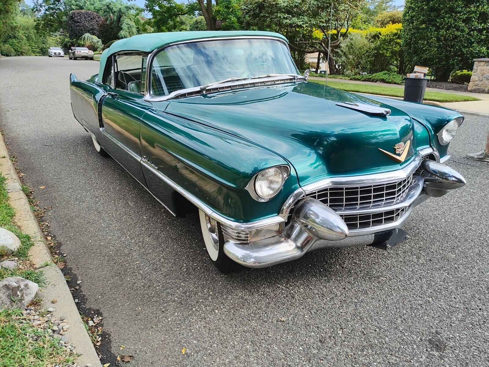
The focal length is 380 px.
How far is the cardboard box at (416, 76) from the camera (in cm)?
693.0
